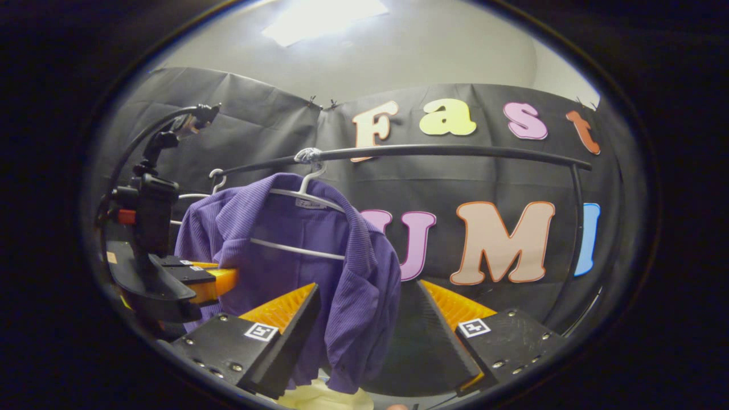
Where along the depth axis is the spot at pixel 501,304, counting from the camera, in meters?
0.393 meters
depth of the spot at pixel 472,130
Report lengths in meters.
0.557 meters
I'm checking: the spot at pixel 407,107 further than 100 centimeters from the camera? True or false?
False
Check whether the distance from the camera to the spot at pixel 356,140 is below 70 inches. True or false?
True
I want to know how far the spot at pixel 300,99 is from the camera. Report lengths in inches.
38.1 inches
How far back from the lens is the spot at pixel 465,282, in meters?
0.473 meters
